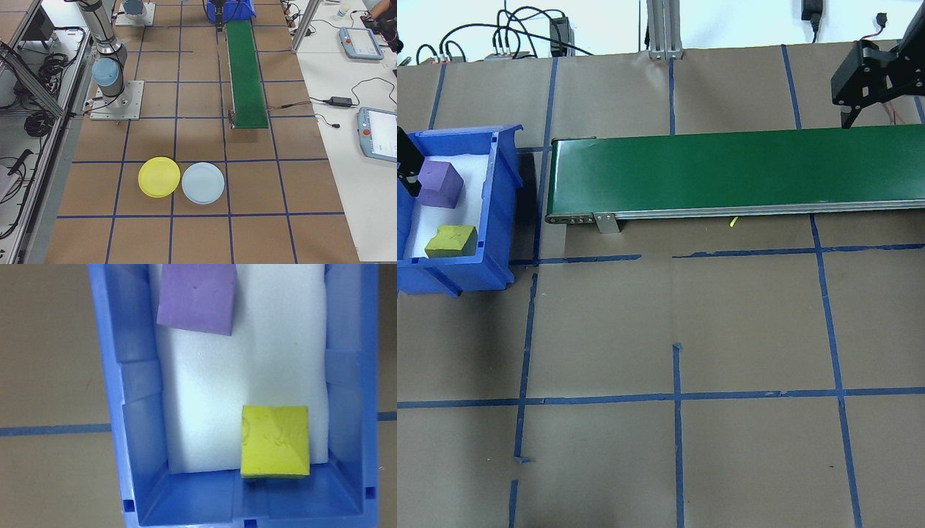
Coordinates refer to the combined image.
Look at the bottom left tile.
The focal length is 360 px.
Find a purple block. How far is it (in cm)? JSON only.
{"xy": [196, 293], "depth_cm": 29.7}
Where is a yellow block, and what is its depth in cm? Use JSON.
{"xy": [274, 441], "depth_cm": 31.5}
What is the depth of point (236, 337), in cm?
36.3
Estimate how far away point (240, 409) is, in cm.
37.5
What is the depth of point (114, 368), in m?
0.268
